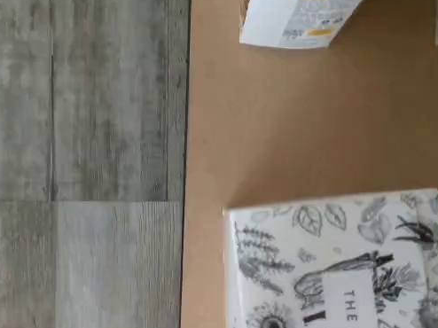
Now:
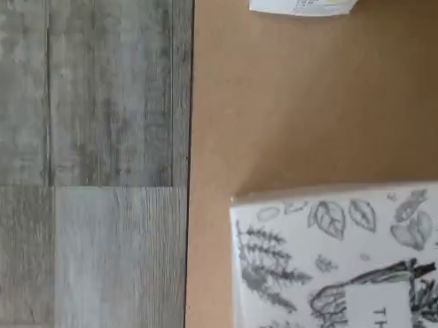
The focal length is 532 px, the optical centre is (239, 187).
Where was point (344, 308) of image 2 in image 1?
[321, 290]
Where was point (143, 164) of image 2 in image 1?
[139, 181]
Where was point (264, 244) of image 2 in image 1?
[257, 240]
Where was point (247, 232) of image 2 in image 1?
[243, 231]
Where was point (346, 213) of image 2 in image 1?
[322, 215]
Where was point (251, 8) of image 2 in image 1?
[241, 41]
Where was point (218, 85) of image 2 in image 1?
[211, 109]
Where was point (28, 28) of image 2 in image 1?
[34, 56]
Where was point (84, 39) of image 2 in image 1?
[86, 66]
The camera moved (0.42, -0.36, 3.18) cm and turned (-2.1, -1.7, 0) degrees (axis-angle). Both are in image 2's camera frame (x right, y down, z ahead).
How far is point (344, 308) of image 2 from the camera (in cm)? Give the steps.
Match in image 1: (321, 290)
Lens distortion: small
With the camera's turn undone = (321, 290) rotated by (2.1, 1.7, 0) degrees = (337, 270)
Disparity in y = 270 - 308 = -38 px
Pixels from centre = 270 - 187 = 83 px
Depth = (focal length × move down - pixels from centre × move ahead) / disparity = (532 × (-0.36) - 83 × 3.18) / (-38) = (-191.52 - 263.94) / (-38) = -455.46 / (-38) = 12.0 cm
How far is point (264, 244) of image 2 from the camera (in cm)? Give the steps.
Match in image 1: (257, 240)
Lens distortion: small
With the camera's turn undone = (257, 240) rotated by (2.1, 1.7, 0) degrees = (273, 220)
Disparity in y = 220 - 244 = -24 px
Pixels from centre = 220 - 187 = 33 px
Depth = (focal length × move down - pixels from centre × move ahead) / disparity = (532 × (-0.36) - 33 × 3.18) / (-24) = (-191.52 - 104.94) / (-24) = -296.46 / (-24) = 12.4 cm
